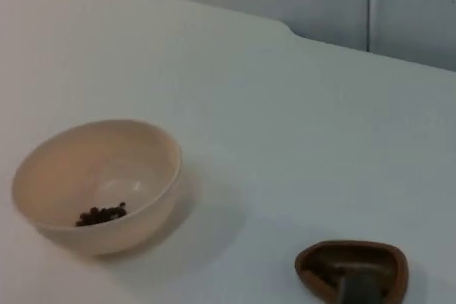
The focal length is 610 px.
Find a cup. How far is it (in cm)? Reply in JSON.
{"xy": [350, 264], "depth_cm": 52.2}
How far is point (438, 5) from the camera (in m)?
0.740
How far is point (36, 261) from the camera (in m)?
0.549
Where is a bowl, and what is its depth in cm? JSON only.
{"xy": [97, 183], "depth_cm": 60.5}
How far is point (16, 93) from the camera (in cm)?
75.5
